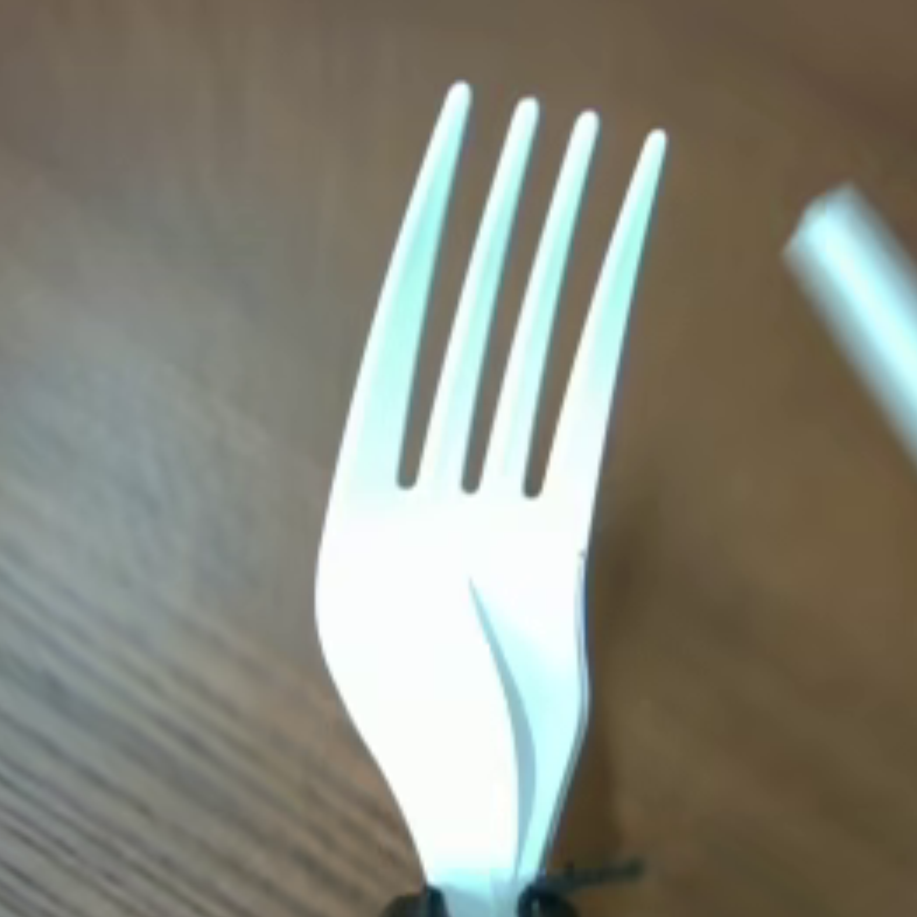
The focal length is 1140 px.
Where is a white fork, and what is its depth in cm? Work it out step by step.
Pixel: (446, 558)
Opposite edges: (321, 573), (584, 611)
Size in pixels = sqrt((584 - 321)^2 + (611 - 573)^2) = 266 px
Physical size ≈ 3.4 cm
Distance = focal length * physical size / size in pixels = 1140 * 3.4 / 266 = 14.6 cm
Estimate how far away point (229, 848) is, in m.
0.138
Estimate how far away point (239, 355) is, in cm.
15.1
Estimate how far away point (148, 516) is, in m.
0.146
